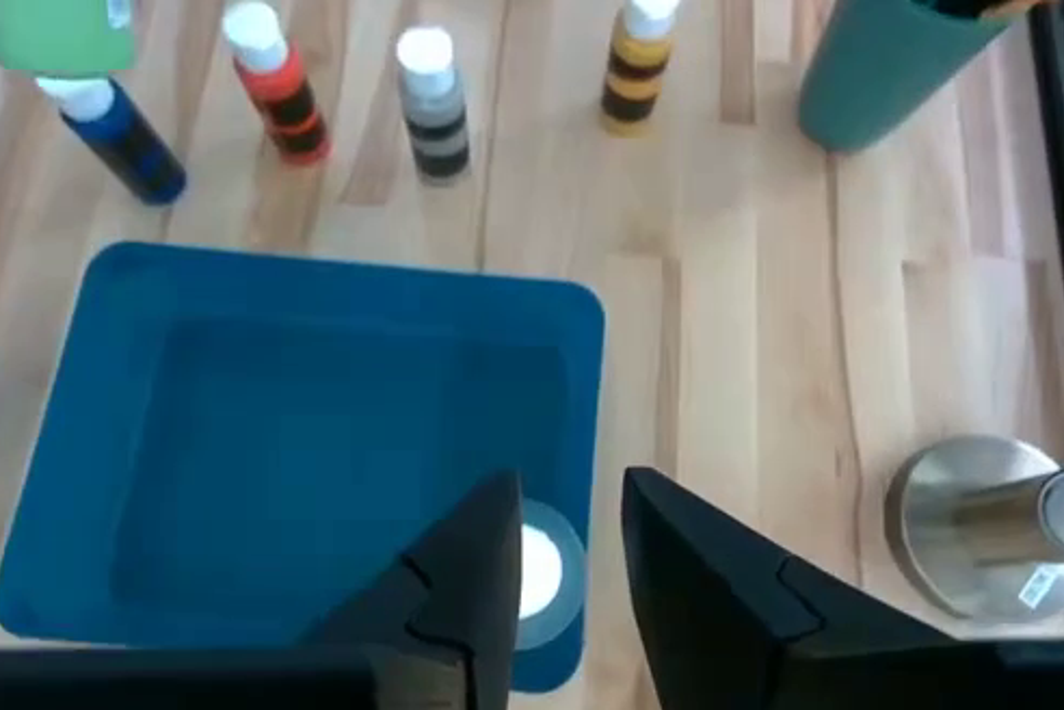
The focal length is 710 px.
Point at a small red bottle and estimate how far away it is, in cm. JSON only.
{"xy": [271, 68], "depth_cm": 35.6}
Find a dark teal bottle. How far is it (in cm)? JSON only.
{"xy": [896, 46], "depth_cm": 34.5}
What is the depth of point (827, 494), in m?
0.38
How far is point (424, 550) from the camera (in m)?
0.08
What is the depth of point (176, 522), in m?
0.37
